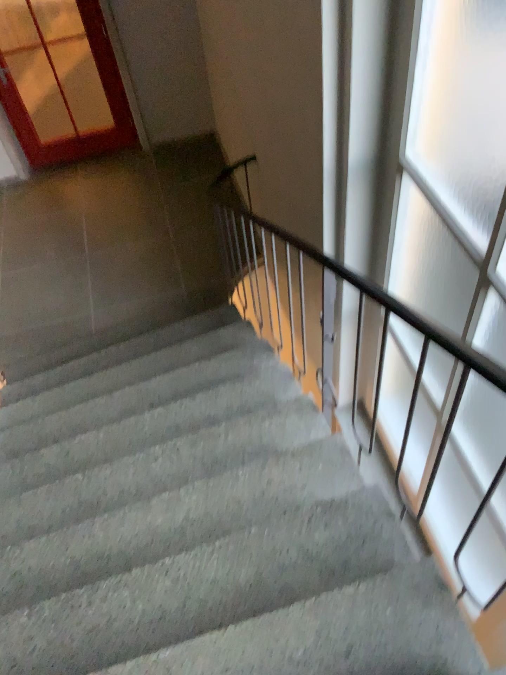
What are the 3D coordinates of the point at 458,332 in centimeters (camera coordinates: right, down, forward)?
(68, 1, 185)

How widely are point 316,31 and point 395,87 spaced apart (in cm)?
34

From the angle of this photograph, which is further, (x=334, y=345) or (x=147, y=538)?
(x=334, y=345)

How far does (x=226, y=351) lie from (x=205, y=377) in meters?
0.26

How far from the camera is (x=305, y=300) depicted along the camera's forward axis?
3490 mm

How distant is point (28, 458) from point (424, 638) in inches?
77.8

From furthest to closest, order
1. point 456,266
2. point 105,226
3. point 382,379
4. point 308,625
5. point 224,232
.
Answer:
point 105,226, point 224,232, point 382,379, point 456,266, point 308,625

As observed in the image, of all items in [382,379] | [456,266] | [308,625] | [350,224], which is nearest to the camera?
[308,625]

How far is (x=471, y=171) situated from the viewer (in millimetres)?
1751

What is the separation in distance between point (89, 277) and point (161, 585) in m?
3.13

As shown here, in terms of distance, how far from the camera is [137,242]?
4.68 meters

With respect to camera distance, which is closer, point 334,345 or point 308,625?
point 308,625

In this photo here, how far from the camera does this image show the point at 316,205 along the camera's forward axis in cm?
268

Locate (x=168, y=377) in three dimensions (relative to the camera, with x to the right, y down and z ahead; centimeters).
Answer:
(-43, 24, 290)

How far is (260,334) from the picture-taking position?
10.4 feet

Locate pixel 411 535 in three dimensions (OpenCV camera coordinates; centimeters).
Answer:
(48, 62, 169)

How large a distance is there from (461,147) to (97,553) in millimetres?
1856

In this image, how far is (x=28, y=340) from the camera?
411 cm

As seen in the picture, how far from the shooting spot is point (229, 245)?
348cm

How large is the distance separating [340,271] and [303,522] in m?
1.01

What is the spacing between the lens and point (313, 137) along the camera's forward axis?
239 centimetres

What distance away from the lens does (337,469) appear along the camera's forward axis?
2088 mm

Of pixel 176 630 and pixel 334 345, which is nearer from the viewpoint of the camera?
pixel 176 630
